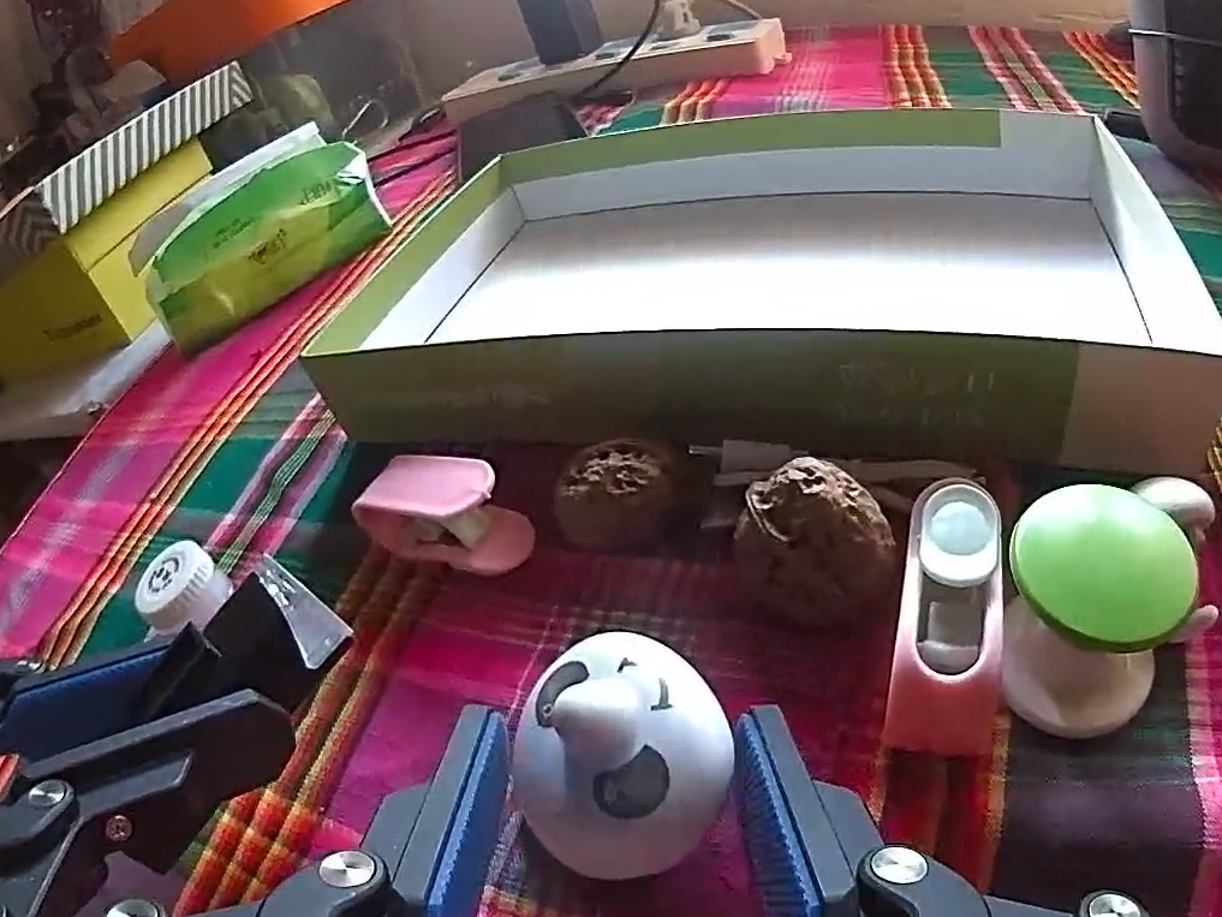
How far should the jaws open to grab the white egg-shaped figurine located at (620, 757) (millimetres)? approximately 36mm
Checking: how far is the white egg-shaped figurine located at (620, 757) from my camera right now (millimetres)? approximately 106mm
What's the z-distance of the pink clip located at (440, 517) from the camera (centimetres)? approximately 15.7cm
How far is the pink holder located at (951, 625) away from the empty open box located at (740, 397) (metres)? approximately 0.073m
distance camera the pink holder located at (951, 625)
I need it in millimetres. approximately 111mm
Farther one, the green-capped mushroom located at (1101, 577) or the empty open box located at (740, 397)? the empty open box
